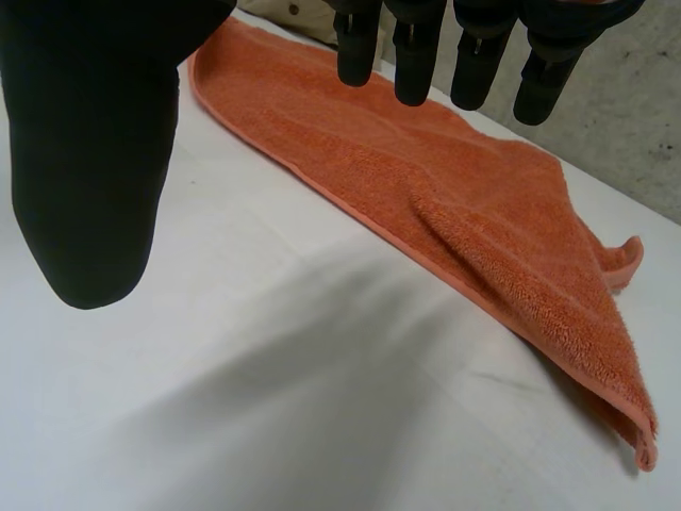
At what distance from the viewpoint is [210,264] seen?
23.1 cm

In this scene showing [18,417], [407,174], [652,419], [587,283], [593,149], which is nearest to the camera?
[18,417]

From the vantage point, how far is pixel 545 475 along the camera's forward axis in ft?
0.620

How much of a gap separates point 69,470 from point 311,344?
0.350ft

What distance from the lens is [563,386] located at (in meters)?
0.229

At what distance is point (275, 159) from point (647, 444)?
292 millimetres

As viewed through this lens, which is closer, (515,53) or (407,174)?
(407,174)

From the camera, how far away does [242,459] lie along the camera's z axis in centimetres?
16.0

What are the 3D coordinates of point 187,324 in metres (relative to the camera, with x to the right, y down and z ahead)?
(-0.071, 0.034, 0.199)

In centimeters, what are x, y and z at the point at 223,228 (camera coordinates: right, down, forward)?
(-6.9, -1.5, 25.9)

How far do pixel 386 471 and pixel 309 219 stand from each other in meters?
0.165

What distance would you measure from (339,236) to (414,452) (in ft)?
0.468

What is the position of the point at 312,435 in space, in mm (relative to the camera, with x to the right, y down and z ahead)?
(-10, 76, 174)

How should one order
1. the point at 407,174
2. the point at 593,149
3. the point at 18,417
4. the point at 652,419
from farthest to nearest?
1. the point at 593,149
2. the point at 407,174
3. the point at 652,419
4. the point at 18,417

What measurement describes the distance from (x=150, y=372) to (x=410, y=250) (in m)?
0.177

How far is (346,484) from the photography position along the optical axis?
162 millimetres

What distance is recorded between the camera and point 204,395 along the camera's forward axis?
175 millimetres

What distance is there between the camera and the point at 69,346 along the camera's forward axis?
0.580ft

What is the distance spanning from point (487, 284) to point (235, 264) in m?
0.158

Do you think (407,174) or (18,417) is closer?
(18,417)

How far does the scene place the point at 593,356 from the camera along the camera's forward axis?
0.704ft

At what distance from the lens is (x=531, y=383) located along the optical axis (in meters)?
0.225

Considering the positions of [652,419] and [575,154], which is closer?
[652,419]
